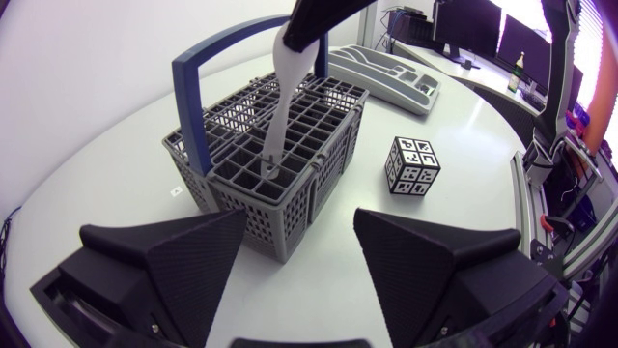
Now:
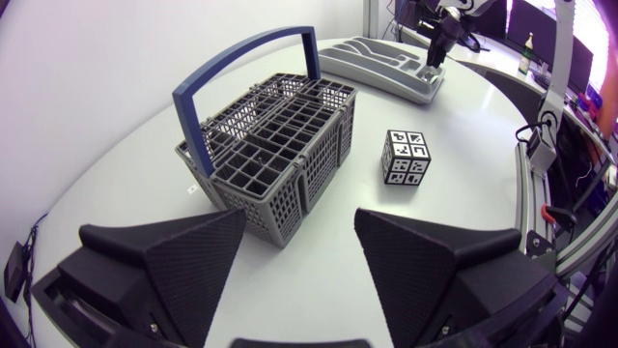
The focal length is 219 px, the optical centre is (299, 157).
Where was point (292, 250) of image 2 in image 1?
[294, 265]
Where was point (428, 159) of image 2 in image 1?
[437, 167]
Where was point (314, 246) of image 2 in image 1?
[319, 260]
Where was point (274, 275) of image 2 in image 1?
[275, 293]
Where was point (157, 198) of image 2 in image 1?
[137, 199]
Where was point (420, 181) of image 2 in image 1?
[426, 191]
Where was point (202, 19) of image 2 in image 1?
[198, 12]
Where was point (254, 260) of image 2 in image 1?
[252, 277]
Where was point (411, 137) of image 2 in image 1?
[419, 145]
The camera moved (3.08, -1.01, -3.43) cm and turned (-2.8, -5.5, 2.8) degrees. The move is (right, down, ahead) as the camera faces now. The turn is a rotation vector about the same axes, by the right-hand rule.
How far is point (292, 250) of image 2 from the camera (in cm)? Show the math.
In image 1: (294, 265)
Lens distortion: too large to triangulate
Estimated depth ≈ 26.1 cm
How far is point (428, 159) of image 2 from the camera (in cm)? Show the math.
In image 1: (437, 167)
Lens distortion: too large to triangulate
Estimated depth ≈ 26.9 cm
